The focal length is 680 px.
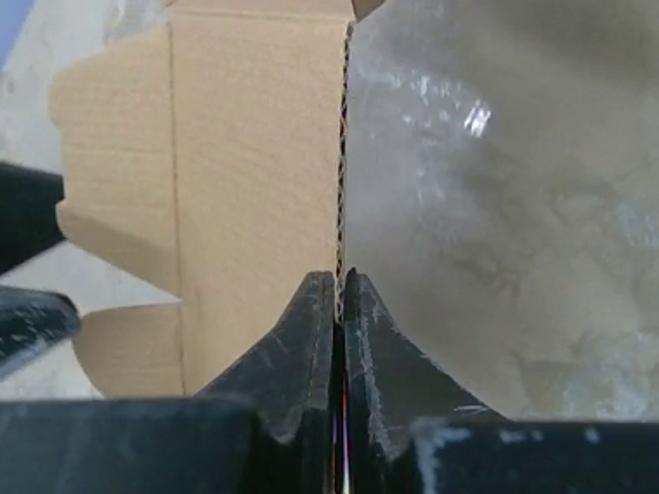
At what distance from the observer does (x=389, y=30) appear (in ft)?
1.184

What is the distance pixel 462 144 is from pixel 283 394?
26.7cm

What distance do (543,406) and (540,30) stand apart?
0.173 metres

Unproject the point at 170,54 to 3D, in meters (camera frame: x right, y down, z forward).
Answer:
(-0.050, -0.061, 0.213)

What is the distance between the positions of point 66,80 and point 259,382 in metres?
0.180

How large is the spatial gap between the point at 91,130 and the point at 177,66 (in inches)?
1.69

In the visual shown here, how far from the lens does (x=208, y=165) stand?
0.202 meters

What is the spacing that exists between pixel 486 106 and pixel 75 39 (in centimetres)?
33.9

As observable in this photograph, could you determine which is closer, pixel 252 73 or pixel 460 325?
pixel 252 73

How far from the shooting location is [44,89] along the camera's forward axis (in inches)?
20.67

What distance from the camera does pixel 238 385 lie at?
0.282 feet

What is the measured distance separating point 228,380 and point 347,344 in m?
0.022

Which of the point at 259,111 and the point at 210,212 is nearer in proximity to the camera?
the point at 259,111

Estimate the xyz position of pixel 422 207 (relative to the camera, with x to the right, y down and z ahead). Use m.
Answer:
(0.046, -0.020, 0.340)

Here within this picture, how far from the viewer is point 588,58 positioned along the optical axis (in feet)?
0.988

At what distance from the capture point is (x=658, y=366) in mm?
275

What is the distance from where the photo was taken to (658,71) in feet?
0.934

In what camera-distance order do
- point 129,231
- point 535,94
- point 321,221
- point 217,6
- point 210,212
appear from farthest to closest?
point 535,94
point 129,231
point 210,212
point 217,6
point 321,221

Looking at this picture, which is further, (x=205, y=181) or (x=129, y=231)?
(x=129, y=231)

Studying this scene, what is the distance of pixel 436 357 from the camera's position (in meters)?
0.328

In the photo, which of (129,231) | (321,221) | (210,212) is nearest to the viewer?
(321,221)

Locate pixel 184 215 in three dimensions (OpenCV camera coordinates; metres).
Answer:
(-0.047, -0.010, 0.222)

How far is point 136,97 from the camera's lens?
0.728 feet
